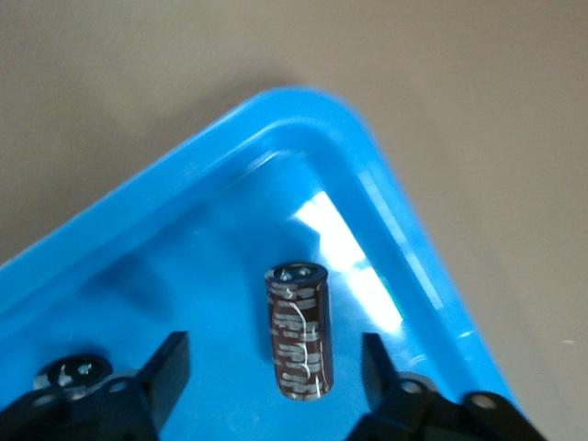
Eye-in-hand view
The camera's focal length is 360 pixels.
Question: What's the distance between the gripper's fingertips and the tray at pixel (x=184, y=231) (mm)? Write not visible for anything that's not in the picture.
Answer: 72 mm.

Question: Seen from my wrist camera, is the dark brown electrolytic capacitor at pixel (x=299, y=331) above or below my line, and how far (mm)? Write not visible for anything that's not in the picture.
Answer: 17 mm up.

